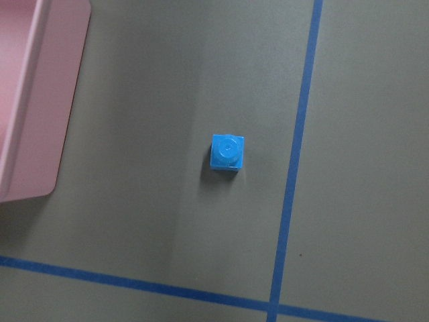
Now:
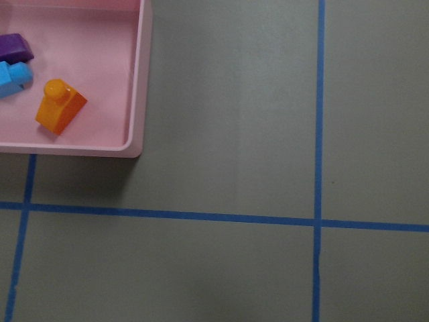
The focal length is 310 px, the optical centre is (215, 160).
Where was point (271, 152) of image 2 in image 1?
[224, 206]
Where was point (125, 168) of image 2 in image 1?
[32, 207]
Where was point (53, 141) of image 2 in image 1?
out of view
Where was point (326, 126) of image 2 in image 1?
[301, 177]
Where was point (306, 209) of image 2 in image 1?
[260, 288]
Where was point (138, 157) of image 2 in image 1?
[50, 194]
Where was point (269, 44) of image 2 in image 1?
[239, 59]
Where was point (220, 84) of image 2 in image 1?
[168, 107]
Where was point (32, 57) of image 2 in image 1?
out of view
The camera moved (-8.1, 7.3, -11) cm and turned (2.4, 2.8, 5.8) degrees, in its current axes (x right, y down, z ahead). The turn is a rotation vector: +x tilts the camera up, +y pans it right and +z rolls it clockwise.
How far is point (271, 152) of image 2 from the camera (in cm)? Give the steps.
Same point in image 1: (224, 206)
Lens distortion: small
With the camera's turn undone = (224, 206) rotated by (-2.4, -2.8, -5.8) degrees = (214, 219)
Parallax in y = 219 − 152 = 67 px
Pixels from centre = 219 − 160 = 59 px
Depth = (focal length × move down − pixels from centre × move ahead) ÷ parallax = (310 × 7.3 − 59 × (-11)) ÷ 67 = (2263 − (-649)) ÷ 67 = 2912 ÷ 67 = 43.5 cm
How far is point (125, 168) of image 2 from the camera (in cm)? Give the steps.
Same point in image 1: (32, 207)
Lens distortion: small
With the camera's turn undone = (32, 207) rotated by (-2.4, -2.8, -5.8) degrees = (16, 242)
Parallax in x = 16 − 125 = -109 px
Pixels from centre = 16 − 215 = -199 px
Depth = (focal length × move right − pixels from centre × move ahead) ÷ parallax = (310 × (-8.1) − (-199) × (-11)) ÷ (-109) = (-2511 − 2189) ÷ (-109) = -4700 ÷ (-109) = 43.1 cm
